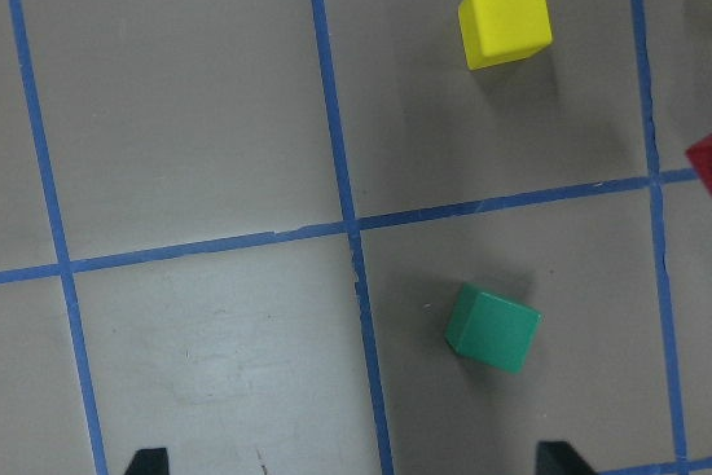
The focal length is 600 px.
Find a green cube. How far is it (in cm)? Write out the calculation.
Pixel: (492, 330)
Edge pixels: (453, 314), (530, 344)
Apparent span = sqrt((530 - 453)^2 + (344 - 314)^2) = 83 px
Real span ≈ 6.0 cm
Distance from the camera = focal length * real span / apparent span = 600 * 6.0 / 83 = 43.4 cm
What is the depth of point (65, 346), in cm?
50.3
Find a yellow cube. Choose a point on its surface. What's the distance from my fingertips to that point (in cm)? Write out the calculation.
Where the fingertips would meet: at (347, 457), depth ≈ 16.0 cm
Yellow cube: at (502, 14), depth ≈ 42.0 cm
Forward = object depth - fingertip depth = 42.0 - 16.0 = 26.0 cm
Right of the fingertips ≈ 12.8 cm
Down from the fingertips ≈ -21.6 cm
Total distance = sqrt(forward^2 + right^2 + down^2) = sqrt(26.0^2 + 12.8^2 + (-21.6)^2) = 36.1 cm
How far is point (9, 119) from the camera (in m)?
0.488
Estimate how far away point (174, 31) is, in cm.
47.6
